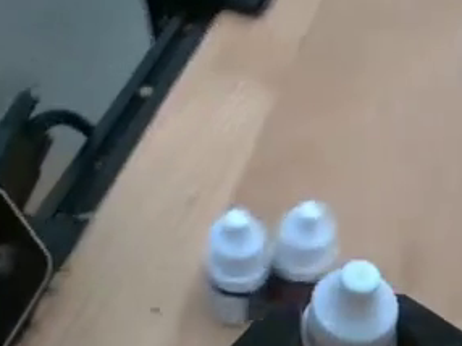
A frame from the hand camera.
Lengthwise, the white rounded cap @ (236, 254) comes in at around 2.2 centimetres.
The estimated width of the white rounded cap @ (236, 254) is 1.5 centimetres.
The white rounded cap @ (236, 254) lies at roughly 13.4 centimetres from the camera.
